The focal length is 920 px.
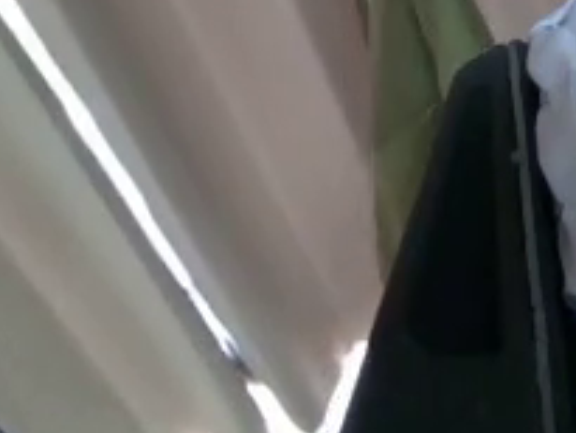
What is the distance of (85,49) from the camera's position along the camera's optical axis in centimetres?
67.4

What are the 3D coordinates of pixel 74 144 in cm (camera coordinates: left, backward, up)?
(15.3, -72.0, 5.5)

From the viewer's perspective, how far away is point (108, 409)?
955mm

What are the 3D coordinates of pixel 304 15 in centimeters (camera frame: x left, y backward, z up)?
(-1.5, -72.1, 15.8)

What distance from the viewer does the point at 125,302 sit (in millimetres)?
841

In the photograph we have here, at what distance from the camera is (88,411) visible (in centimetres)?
94.7

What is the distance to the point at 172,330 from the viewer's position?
87.6cm

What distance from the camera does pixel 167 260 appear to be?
825 mm

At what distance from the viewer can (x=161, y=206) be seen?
0.789m

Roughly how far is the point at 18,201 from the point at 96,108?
9.8cm

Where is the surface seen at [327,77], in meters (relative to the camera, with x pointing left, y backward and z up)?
(-0.035, -0.767, 0.116)

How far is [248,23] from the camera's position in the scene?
2.354 ft

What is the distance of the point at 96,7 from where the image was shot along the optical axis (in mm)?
664
